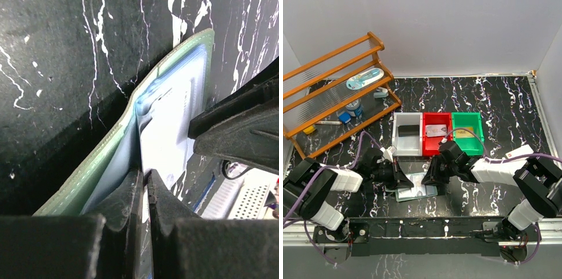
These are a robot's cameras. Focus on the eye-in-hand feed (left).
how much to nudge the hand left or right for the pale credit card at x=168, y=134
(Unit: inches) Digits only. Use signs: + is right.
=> 0.6
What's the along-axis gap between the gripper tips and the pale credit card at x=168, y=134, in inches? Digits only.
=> 0.8
